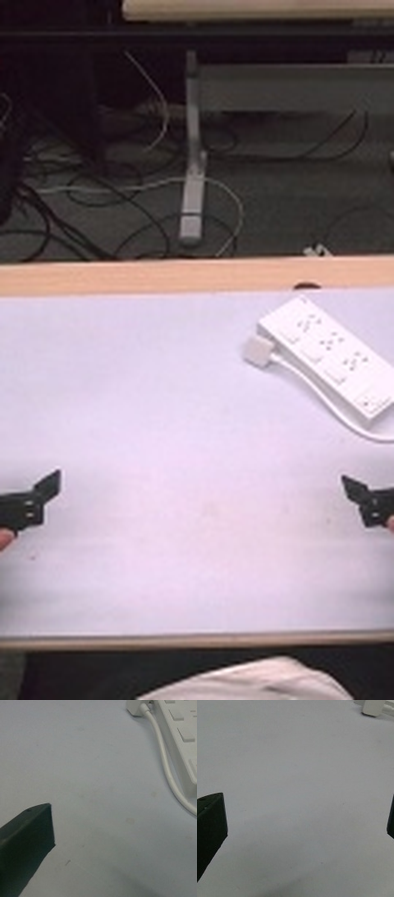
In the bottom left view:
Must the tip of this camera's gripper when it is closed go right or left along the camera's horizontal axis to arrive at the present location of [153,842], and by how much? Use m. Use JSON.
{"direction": "right", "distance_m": 0.028}

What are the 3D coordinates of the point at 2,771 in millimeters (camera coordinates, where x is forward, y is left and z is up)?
(236, 117, 34)

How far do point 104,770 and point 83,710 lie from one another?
143 mm

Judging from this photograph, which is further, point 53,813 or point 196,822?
point 53,813

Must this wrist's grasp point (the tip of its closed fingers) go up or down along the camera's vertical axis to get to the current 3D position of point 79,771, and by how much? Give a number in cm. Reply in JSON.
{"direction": "up", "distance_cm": 3.9}

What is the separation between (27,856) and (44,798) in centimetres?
13.8

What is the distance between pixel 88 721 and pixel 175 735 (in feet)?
0.463

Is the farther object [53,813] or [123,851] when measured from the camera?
[53,813]

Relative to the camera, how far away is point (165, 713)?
240 millimetres

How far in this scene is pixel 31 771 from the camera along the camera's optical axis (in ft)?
0.757

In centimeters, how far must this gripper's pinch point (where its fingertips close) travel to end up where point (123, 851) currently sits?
6.6

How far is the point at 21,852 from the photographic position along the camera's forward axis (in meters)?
0.070

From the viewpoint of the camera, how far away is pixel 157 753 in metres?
0.230

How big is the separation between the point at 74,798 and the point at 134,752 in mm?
103

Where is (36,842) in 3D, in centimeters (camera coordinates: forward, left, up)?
(7.8, 2.5, -1.8)

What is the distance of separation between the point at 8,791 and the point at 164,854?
0.594ft

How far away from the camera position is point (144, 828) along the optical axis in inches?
6.75

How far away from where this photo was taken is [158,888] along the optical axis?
0.460ft

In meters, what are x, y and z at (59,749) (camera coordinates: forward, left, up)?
(0.251, 0.052, 0.066)

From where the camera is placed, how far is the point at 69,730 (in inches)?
10.79

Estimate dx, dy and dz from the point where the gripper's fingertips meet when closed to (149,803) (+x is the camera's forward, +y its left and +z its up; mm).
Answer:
(77, -32, 2)

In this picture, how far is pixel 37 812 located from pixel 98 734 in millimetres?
209

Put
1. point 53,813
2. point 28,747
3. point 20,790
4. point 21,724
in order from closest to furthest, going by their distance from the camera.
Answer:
point 53,813 → point 20,790 → point 28,747 → point 21,724

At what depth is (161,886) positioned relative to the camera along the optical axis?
14.1 cm

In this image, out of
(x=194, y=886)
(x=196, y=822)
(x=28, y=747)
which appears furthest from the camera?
(x=28, y=747)

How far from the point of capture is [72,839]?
0.569 feet

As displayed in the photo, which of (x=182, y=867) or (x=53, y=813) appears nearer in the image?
(x=182, y=867)
